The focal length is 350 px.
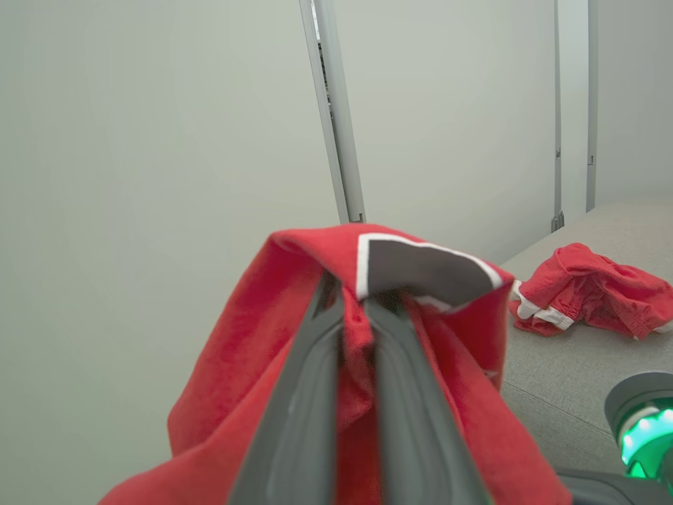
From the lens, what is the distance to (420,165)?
889 mm

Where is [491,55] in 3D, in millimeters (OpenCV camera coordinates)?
(461, -590, 960)

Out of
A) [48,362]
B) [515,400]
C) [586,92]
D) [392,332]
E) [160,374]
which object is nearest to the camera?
[392,332]

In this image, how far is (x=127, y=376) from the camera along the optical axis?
0.590 meters

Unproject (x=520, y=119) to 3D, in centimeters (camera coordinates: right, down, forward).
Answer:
(63.6, -46.0, 111.4)

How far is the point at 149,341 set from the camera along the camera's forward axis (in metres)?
0.599

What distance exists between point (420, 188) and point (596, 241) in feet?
1.424

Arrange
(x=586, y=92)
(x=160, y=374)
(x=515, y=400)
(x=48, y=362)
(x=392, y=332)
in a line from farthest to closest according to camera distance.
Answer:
(x=586, y=92) > (x=160, y=374) > (x=48, y=362) > (x=515, y=400) > (x=392, y=332)

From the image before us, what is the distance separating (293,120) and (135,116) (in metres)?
0.266

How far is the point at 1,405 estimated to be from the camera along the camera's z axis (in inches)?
19.72

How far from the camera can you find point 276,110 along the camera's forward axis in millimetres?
648

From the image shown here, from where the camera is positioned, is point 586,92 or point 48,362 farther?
point 586,92

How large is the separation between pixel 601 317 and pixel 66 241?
2.526ft

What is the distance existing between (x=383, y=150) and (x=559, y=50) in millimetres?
837

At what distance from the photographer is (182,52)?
543 mm

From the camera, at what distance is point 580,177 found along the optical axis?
1.176 metres

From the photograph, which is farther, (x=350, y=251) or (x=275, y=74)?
(x=275, y=74)

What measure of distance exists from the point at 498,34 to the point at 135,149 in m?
1.025

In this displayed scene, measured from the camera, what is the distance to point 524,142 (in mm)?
1151

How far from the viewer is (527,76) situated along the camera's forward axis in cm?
108.5

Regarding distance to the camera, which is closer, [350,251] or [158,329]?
[350,251]

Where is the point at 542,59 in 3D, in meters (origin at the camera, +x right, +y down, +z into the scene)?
(0.730, -0.683, 1.119)

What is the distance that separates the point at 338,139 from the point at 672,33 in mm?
999
